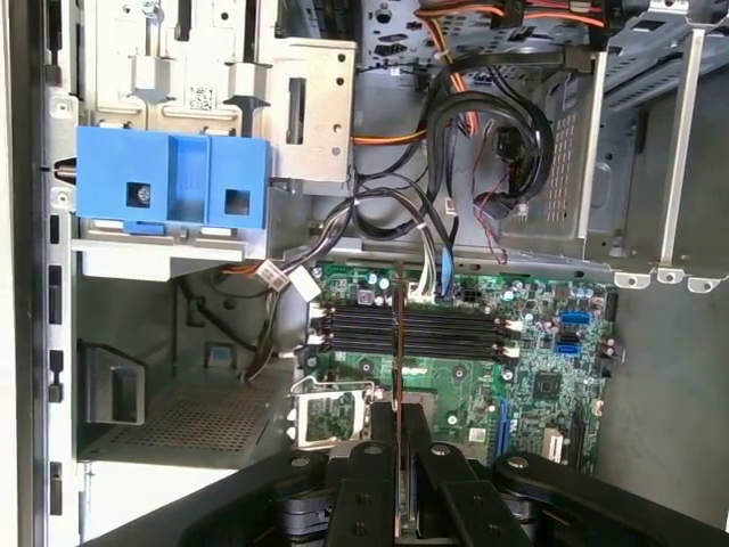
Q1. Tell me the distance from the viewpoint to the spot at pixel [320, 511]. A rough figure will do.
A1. 0.10 meters

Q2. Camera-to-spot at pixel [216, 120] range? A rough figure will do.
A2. 0.20 meters

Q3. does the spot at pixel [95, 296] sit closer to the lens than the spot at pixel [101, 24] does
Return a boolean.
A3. false

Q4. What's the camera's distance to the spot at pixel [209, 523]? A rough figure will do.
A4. 0.08 meters

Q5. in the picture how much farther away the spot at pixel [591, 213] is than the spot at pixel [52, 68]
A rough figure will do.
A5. 0.17 meters

